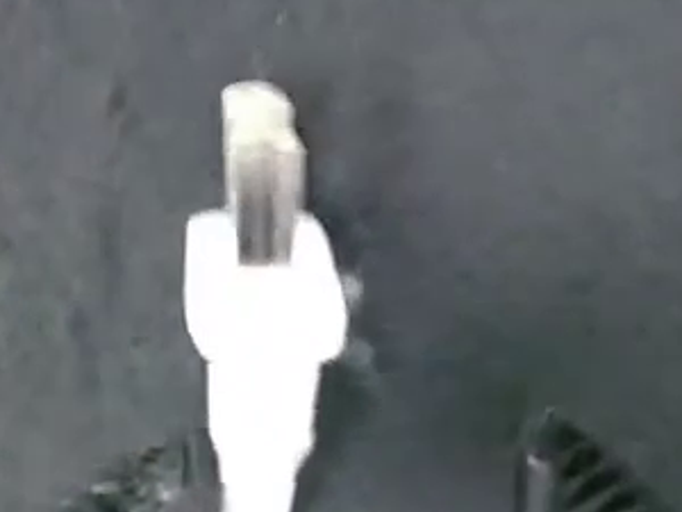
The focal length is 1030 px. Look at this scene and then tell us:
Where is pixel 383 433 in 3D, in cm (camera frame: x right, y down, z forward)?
(0.5, 2.2, 12.6)

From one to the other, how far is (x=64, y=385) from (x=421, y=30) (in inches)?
2.28

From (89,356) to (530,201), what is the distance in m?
0.05

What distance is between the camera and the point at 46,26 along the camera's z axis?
0.355 feet

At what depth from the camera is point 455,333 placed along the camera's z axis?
0.400 feet

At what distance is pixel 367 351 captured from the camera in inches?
4.81

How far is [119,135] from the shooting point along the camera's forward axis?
11.2 centimetres

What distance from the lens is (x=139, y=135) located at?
4.43 inches

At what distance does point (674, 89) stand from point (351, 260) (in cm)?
3.9

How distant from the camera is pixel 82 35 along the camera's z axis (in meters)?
0.11

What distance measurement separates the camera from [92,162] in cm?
11.3

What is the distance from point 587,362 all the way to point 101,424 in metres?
0.06

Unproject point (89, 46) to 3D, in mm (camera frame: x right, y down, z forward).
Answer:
(-26, -22, 109)

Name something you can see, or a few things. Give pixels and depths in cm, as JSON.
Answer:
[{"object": "white two-prong plug", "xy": [267, 303], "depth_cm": 10.5}]

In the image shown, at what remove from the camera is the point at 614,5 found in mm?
111
